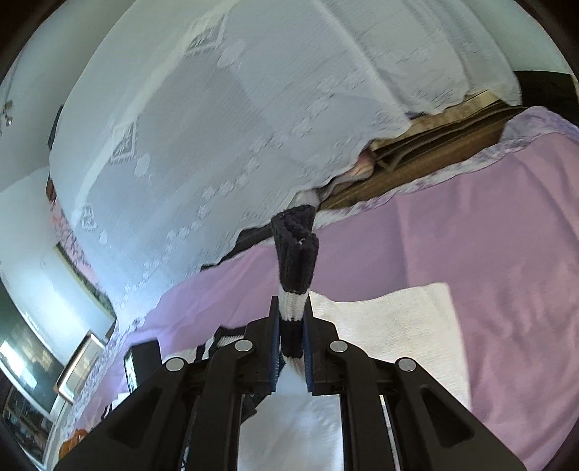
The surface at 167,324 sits fifty-four centimetres from the camera.
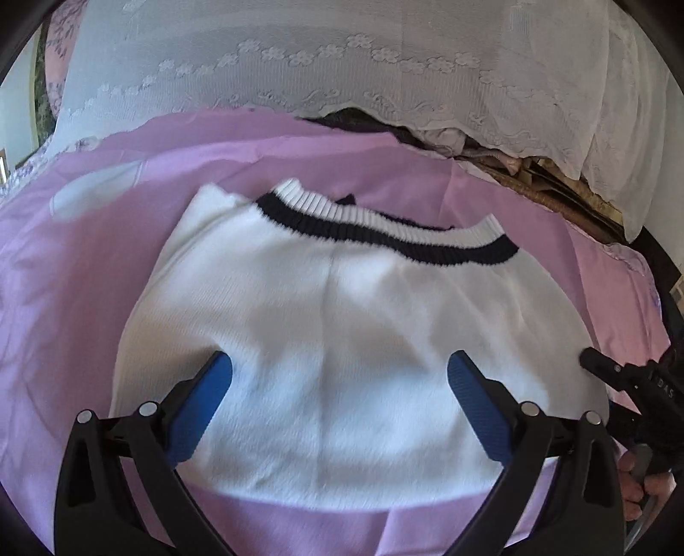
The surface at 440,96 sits forty centimetres from the camera.
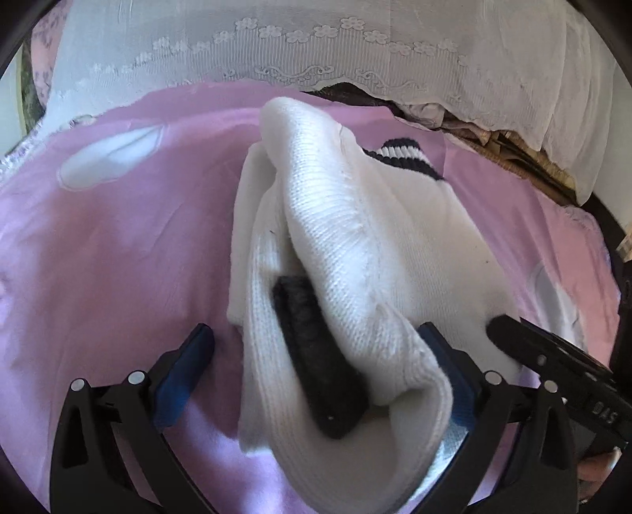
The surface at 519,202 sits thirty-one centimetres from the camera.
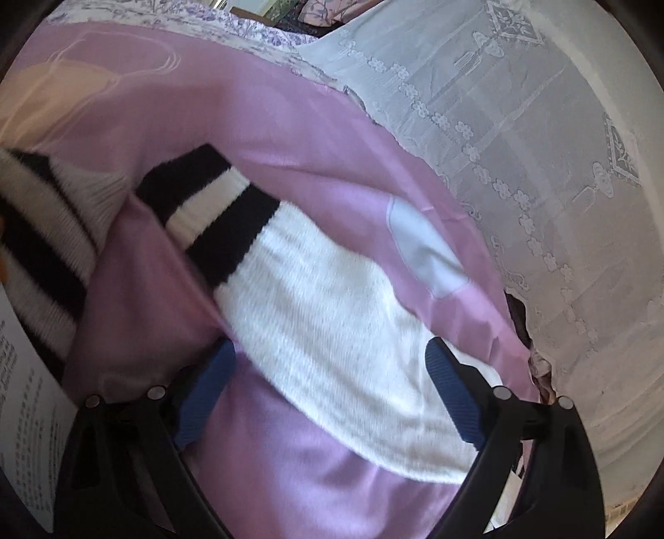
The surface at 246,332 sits ten centimetres from the camera.
